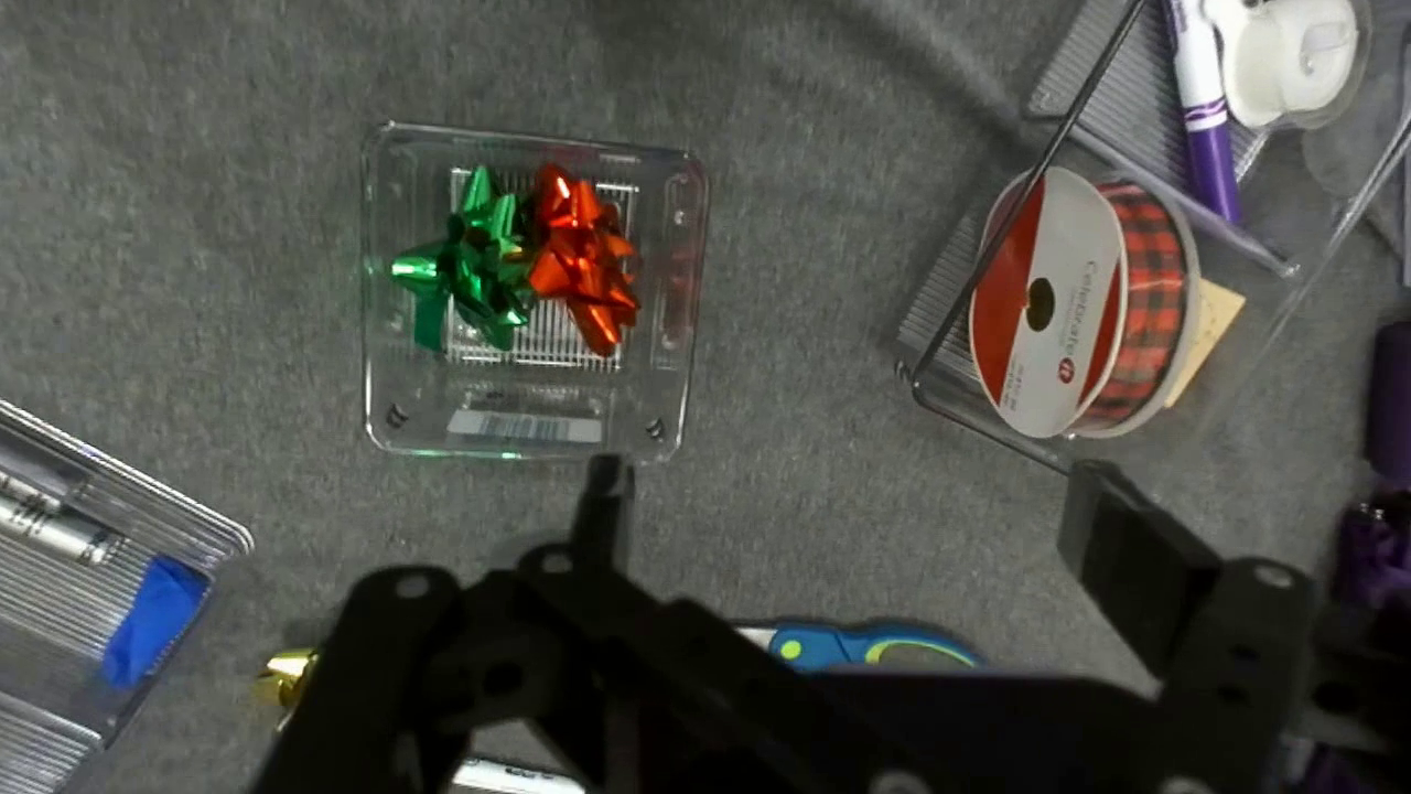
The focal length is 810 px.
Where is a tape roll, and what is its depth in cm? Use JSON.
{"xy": [1085, 301], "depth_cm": 27.1}
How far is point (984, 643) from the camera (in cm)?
41.2
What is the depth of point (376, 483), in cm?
33.4
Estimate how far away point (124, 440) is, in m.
0.314
